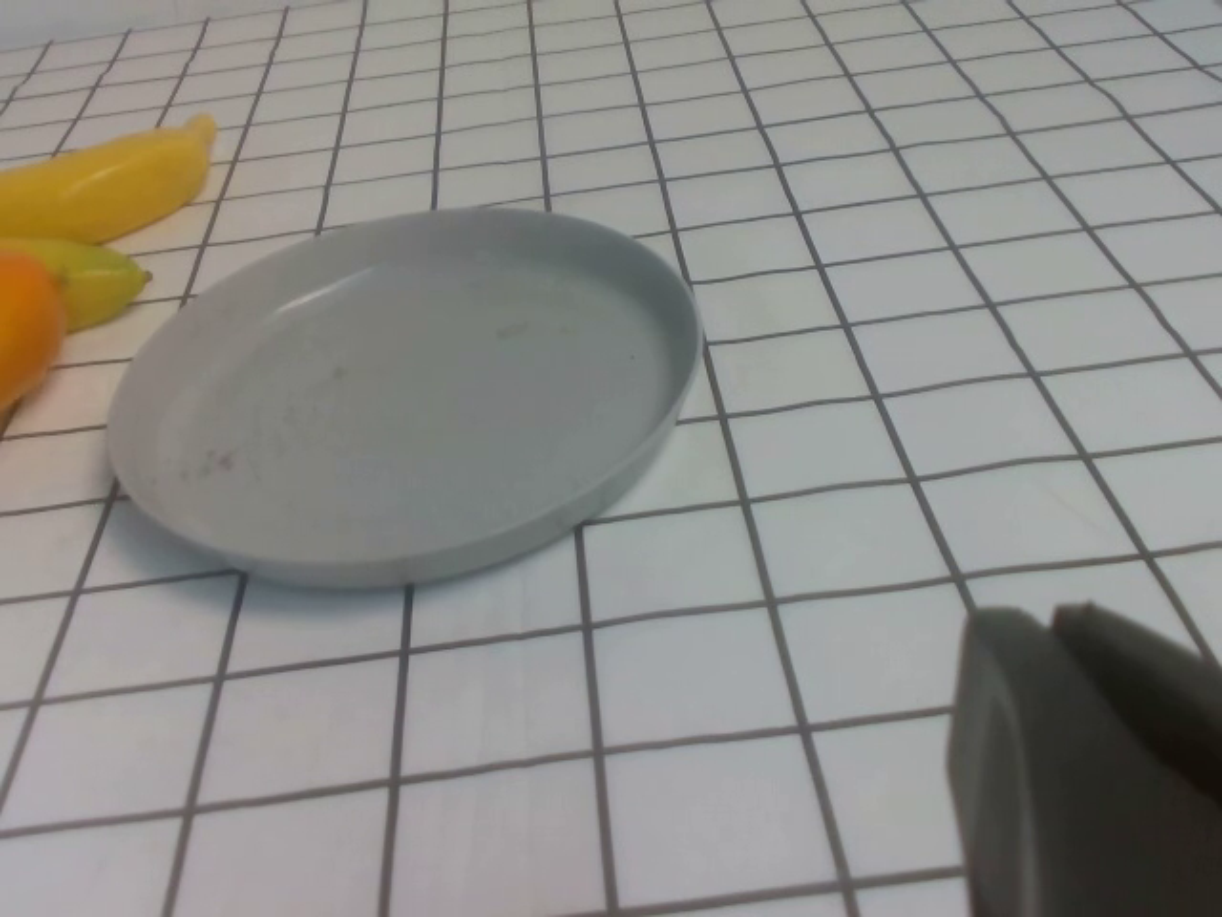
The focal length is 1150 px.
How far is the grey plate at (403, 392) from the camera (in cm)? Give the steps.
Actual size ≈ 18.7 cm
Edge pixels: (113, 465), (701, 334)
Size in pixels = √((701 − 113)² + (465 − 334)²) = 602 px
Depth = focal length × actual size / size in pixels = 1150 × 18.7 / 602 = 35.7 cm
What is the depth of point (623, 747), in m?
0.28
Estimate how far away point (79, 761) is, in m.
0.29
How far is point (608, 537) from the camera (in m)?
0.33
